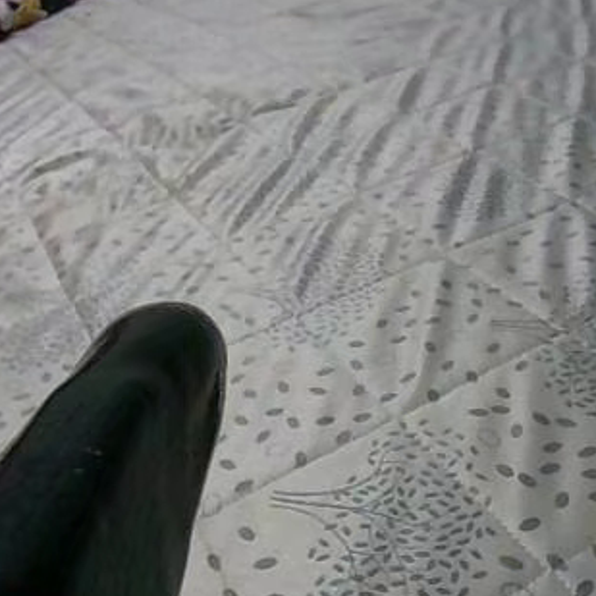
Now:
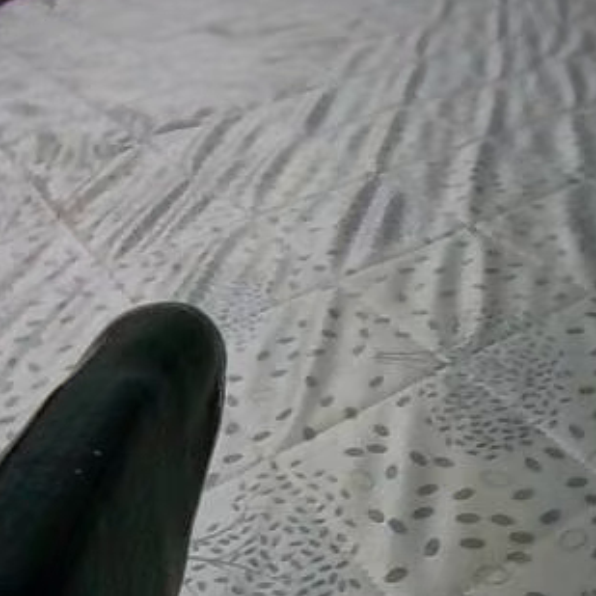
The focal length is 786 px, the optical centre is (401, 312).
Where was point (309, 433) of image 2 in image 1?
[433, 394]
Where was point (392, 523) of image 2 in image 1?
[521, 477]
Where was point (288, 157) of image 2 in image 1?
[385, 135]
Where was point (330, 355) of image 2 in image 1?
[446, 323]
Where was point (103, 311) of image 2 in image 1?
[225, 282]
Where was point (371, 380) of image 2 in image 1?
[488, 346]
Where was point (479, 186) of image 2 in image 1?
[577, 162]
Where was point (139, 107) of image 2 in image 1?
[235, 89]
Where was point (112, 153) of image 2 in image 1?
[214, 134]
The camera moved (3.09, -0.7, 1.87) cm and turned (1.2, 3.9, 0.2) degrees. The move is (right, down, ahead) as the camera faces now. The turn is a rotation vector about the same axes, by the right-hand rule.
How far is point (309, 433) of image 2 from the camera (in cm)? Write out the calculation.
Same point in image 1: (433, 394)
Lens distortion: small
With the camera's turn undone = (433, 394) rotated by (-1.2, -3.9, -0.2) degrees = (380, 411)
Shift in x = 380 − 309 = 71 px
Pixels from centre = 380 − 401 = -21 px
Depth = (focal length × move right − pixels from centre × move ahead) / shift = (786 × 3.09 − (-21) × 1.87) / 71 = (2428.74 − (-39.27)) / 71 = 2468.01 / 71 = 34.8 cm
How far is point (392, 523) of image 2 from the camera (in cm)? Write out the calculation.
Same point in image 1: (521, 477)
Lens distortion: small
With the camera's turn undone = (521, 477) rotated by (-1.2, -3.9, -0.2) degrees = (468, 493)
Shift in x = 468 − 392 = 76 px
Pixels from centre = 468 − 401 = 67 px
Depth = (focal length × move right − pixels from centre × move ahead) / shift = (786 × 3.09 − 67 × 1.87) / 76 = (2428.74 − 125.29) / 76 = 2303.45 / 76 = 30.3 cm
